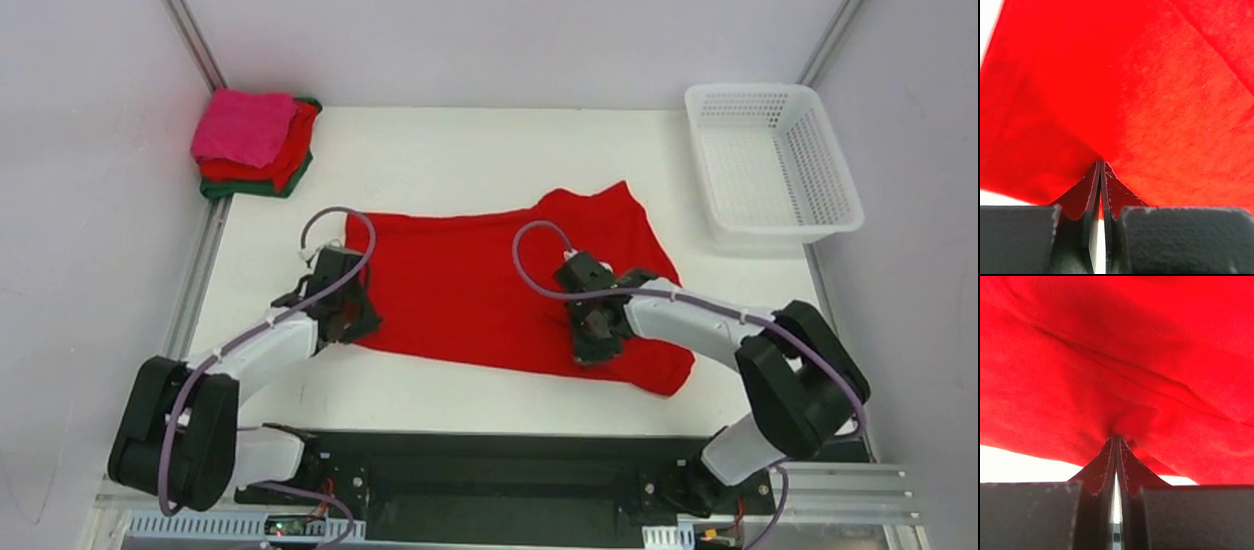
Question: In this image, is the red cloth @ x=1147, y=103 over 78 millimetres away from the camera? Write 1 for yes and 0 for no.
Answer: 1

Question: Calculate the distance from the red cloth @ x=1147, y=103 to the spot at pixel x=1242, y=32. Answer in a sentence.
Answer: The estimated distance from the spot at pixel x=1242, y=32 to the red cloth @ x=1147, y=103 is 76 millimetres.

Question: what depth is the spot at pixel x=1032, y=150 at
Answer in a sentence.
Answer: The distance between the lens and the spot at pixel x=1032, y=150 is 126 millimetres.

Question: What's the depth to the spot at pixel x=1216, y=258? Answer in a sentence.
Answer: The spot at pixel x=1216, y=258 sits 29 millimetres from the camera.

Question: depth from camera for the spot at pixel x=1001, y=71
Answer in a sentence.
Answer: The camera is separated from the spot at pixel x=1001, y=71 by 110 millimetres.

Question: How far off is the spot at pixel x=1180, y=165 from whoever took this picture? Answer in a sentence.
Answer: From where the picture was taken, the spot at pixel x=1180, y=165 is about 172 millimetres away.

